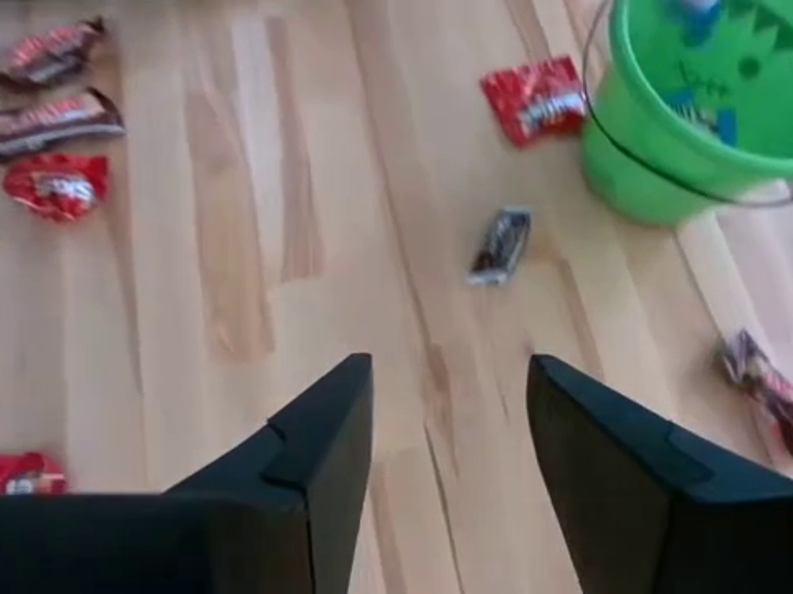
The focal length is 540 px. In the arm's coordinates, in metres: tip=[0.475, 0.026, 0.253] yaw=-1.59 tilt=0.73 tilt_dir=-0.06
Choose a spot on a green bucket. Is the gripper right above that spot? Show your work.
Green bucket: pixel (749, 98)
Spot straight below the gripper: (416, 466)
Offset right in the picture ≈ 0.240 m
Offset up in the picture ≈ 0.255 m
Picture right, in the arm's axes = (cos(yaw), sin(yaw)) = (cos(-1.59), sin(-1.59)) = (-0.019, -1.000)
Picture up, in the arm's axes = (-sin(yaw), cos(yaw)) = (1.000, -0.019)
Move = offset right · picture right + offset up · picture up = 0.240 · (-0.019, -1.000) + 0.255 · (1.000, -0.019) = (0.250, -0.245) m
Goal = tip + move = (0.475, 0.026) + (0.250, -0.245) = (0.725, -0.219) m
Length of the move = √(0.250² + (-0.245)²) = 0.350 m
Lined up (within 0.02 m)? 0.350 ≥ 0.02, so no
